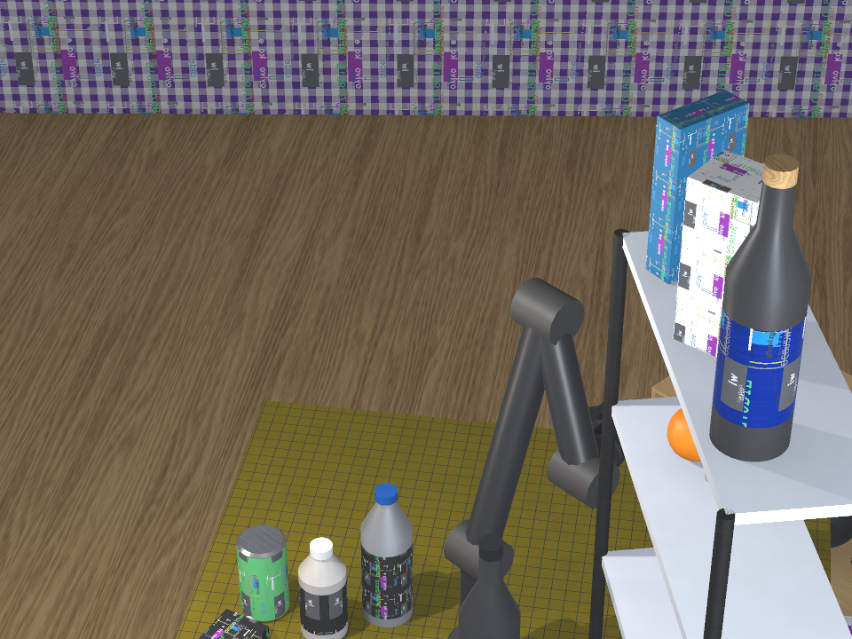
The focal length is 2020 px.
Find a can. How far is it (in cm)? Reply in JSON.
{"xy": [263, 572], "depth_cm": 267.2}
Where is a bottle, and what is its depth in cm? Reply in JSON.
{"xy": [762, 327], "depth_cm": 179.8}
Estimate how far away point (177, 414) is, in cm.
450.8
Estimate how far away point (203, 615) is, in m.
2.738
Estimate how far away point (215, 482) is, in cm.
431.6
